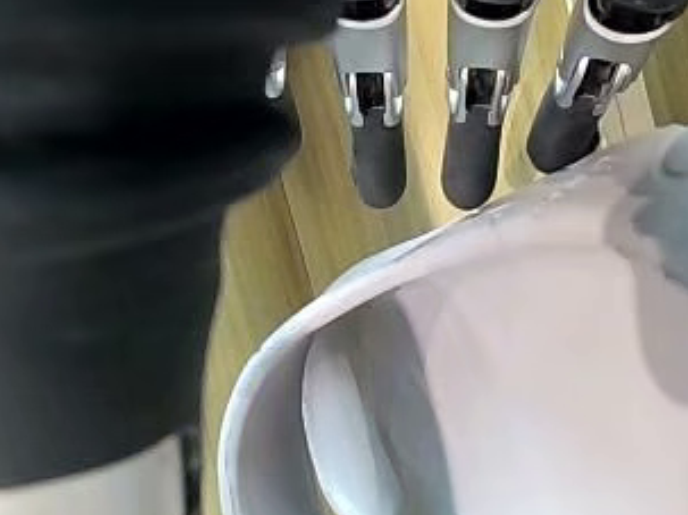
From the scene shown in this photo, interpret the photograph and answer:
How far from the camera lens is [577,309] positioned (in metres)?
0.145

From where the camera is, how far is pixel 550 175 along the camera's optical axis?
13.3 centimetres

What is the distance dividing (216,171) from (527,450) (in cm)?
14.2

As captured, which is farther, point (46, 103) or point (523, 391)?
point (523, 391)

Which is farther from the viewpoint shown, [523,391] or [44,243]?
[523,391]

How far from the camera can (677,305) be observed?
0.119 metres

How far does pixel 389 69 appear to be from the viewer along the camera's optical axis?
0.127 m

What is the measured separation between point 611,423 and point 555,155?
60mm

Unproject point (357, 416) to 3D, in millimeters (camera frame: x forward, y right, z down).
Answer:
(221, 5, 50)

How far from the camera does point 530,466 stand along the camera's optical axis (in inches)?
6.74

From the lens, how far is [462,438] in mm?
191

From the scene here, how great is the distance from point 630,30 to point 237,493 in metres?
0.160

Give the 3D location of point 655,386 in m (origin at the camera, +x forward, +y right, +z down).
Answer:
(0.131, 0.062, 0.026)

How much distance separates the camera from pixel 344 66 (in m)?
0.128

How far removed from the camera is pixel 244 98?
0.182 ft

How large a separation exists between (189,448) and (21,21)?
0.039 meters

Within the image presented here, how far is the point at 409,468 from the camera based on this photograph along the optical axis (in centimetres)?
21.0

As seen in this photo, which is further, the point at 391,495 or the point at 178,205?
the point at 391,495

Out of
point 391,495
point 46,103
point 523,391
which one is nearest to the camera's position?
point 46,103

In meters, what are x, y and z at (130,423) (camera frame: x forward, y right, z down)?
(0.057, -0.016, 0.013)

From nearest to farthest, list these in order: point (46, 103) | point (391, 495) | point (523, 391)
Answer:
1. point (46, 103)
2. point (523, 391)
3. point (391, 495)

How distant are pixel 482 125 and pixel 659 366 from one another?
0.060 meters

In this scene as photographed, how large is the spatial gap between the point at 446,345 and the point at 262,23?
0.146 meters
